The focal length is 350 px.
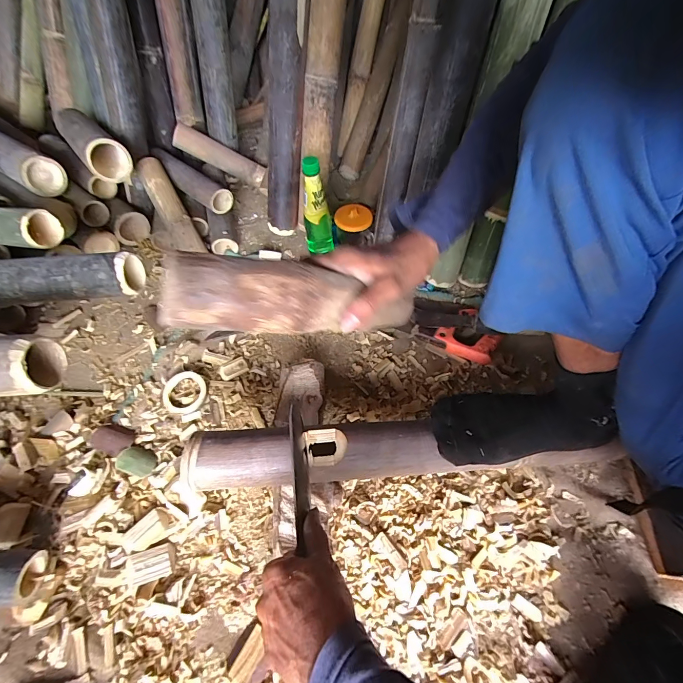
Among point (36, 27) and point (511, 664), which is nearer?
point (511, 664)

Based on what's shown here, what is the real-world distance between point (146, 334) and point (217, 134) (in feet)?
1.699

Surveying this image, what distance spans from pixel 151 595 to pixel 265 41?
142.1cm

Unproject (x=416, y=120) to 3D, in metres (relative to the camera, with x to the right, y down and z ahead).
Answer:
(0.131, -0.388, 0.609)

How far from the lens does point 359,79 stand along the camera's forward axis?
2.817 feet

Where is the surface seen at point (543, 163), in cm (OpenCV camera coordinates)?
(12.6, -11.1, 21.6)

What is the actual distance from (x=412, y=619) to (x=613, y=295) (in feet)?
1.410

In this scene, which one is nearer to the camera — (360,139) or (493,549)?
(493,549)

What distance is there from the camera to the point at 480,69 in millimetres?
510

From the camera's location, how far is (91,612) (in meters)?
0.430

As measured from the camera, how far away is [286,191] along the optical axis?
0.738 metres

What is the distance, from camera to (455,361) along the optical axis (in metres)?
0.624

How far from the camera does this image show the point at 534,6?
0.461m

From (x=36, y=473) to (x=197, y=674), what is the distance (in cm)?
37.0

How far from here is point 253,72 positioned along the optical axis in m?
1.053

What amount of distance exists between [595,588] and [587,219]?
483mm

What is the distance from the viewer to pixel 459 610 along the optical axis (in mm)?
429

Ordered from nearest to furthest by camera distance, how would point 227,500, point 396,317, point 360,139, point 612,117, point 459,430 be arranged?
1. point 612,117
2. point 396,317
3. point 459,430
4. point 227,500
5. point 360,139

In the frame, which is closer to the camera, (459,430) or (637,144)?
(637,144)

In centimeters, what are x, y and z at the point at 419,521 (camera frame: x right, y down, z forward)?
(11.0, 25.2, 48.7)

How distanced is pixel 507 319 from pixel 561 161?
13.2 cm

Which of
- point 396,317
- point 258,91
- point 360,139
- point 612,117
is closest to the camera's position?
point 612,117

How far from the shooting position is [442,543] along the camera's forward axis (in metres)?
0.473
